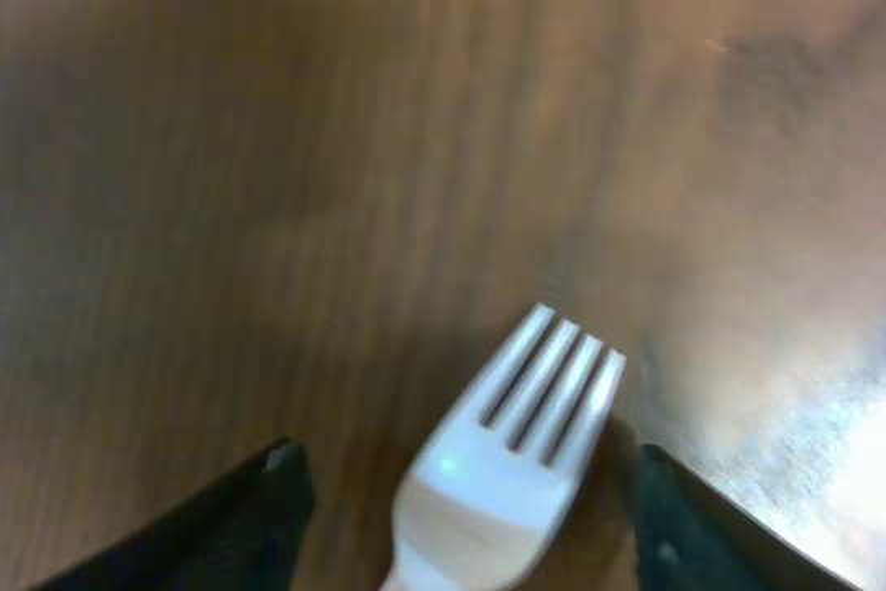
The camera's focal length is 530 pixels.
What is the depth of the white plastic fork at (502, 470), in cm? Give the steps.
Real span ≈ 2.9 cm
Opposite edges: (433, 430), (570, 509)
Span in pixels = sqrt((570 - 433)^2 + (509 - 430)^2) = 158 px
Depth = focal length * real span / span in pixels = 530 * 2.9 / 158 = 9.7 cm
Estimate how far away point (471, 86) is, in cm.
10.0
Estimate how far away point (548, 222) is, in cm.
9.9
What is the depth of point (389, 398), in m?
0.10
